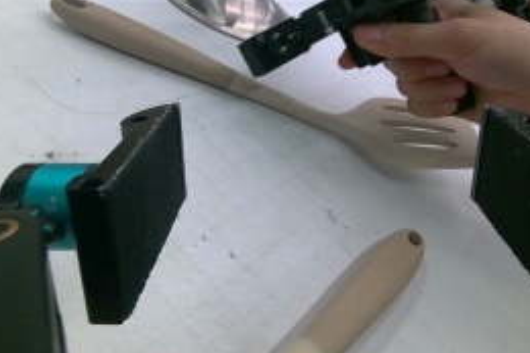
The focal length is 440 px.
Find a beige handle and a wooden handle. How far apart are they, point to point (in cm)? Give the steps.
Beige handle: pixel (384, 266), depth ≈ 21.5 cm
Wooden handle: pixel (102, 25), depth ≈ 26.2 cm
Gap across the image ≈ 20.1 cm
Depth gap = 26.2 - 21.5 = 4.7 cm
Straight-line distance = sqrt(gap across the image^2 + depth gap^2) = sqrt(20.1^2 + 4.7^2) = 20.6 cm
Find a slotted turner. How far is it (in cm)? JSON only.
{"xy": [402, 139], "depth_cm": 32.9}
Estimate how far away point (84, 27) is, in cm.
26.1
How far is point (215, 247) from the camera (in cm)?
19.5
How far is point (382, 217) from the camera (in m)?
0.28
